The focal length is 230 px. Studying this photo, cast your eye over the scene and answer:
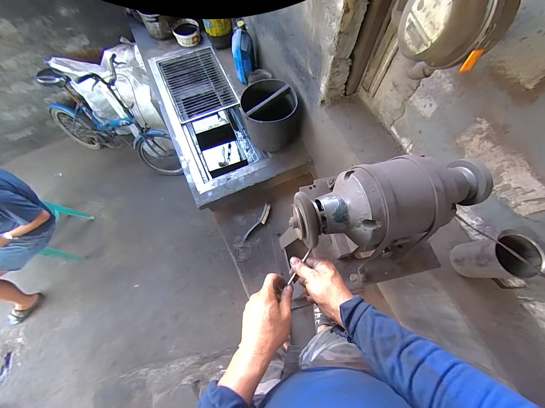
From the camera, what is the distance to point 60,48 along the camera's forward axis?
192.9 centimetres

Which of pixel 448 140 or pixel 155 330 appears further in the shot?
pixel 155 330

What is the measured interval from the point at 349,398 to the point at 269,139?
1285 millimetres

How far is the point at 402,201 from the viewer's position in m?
0.398

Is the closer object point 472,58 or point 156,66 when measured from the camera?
point 472,58

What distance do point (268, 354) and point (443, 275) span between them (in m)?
0.761

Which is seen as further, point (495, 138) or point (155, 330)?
point (155, 330)

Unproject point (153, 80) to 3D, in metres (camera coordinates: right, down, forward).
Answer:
(-0.866, -0.894, 1.664)

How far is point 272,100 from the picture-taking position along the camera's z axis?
126.7cm

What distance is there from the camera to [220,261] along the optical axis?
2175 mm

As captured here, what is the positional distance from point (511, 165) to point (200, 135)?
1.549 metres

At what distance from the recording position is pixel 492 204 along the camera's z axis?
2.379ft

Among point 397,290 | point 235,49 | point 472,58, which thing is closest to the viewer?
point 472,58

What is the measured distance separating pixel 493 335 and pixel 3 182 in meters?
2.573

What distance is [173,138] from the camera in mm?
1487

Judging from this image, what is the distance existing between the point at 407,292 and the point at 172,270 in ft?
6.247

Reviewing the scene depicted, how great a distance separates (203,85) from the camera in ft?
5.624

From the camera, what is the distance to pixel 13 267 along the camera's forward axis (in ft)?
5.566

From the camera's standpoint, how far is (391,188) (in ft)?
1.322

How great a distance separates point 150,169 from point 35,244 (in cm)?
105.3

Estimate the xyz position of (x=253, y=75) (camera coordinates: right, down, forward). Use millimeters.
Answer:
(-124, -846, 1512)

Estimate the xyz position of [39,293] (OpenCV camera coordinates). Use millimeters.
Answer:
(-1961, 750, 1930)

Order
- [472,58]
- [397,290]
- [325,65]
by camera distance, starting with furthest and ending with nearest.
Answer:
1. [397,290]
2. [325,65]
3. [472,58]
